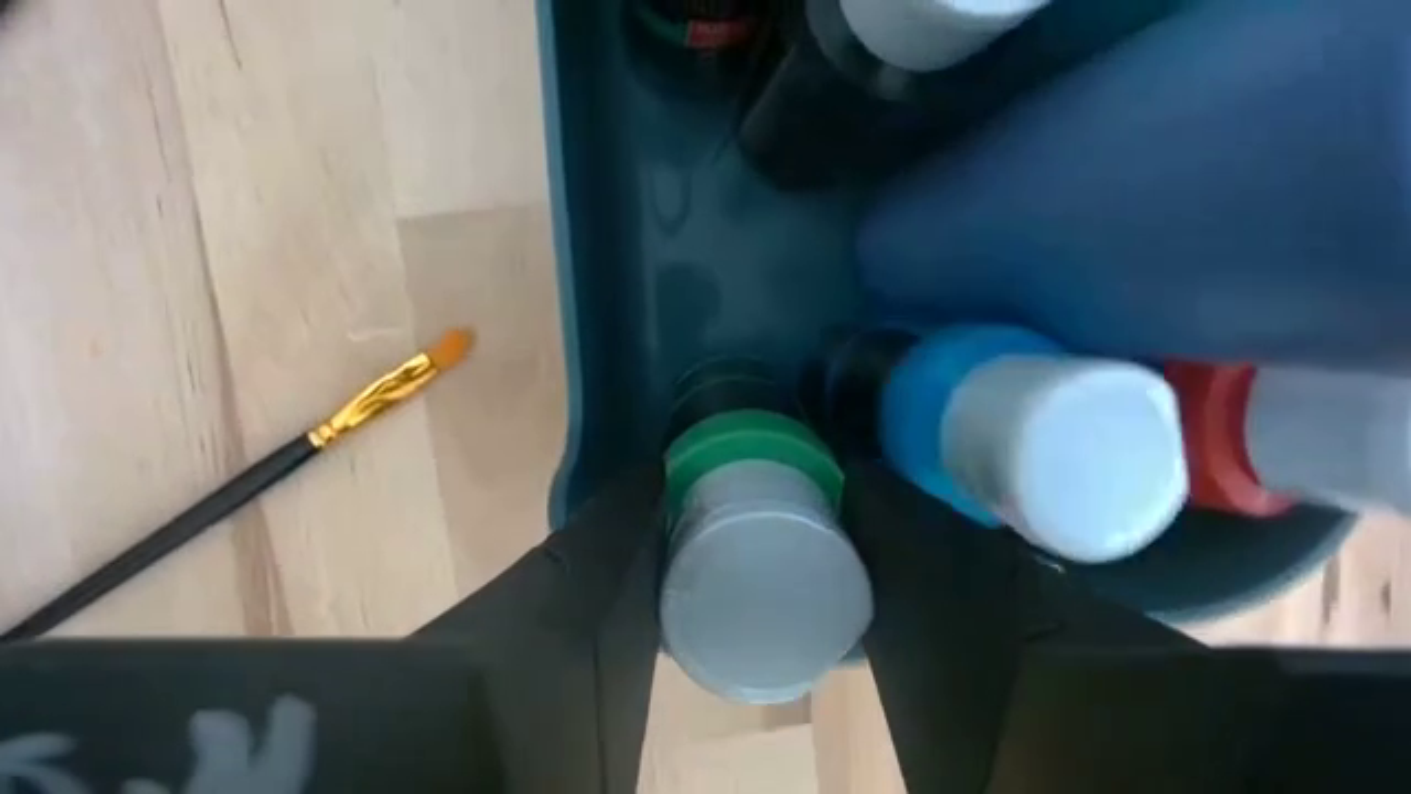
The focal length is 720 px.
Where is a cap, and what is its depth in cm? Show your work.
Pixel: (759, 585)
Edges: (678, 660), (828, 510)
Apparent span = √((828 − 678)² + (660 − 510)²) = 212 px
Actual span ≈ 2.6 cm
Distance = focal length × actual span ÷ apparent span = 720 × 2.6 ÷ 212 = 8.8 cm
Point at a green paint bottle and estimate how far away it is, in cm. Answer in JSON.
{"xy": [750, 477], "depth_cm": 9.7}
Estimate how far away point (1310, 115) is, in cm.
6.1
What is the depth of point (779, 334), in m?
0.188
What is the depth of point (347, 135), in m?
0.176
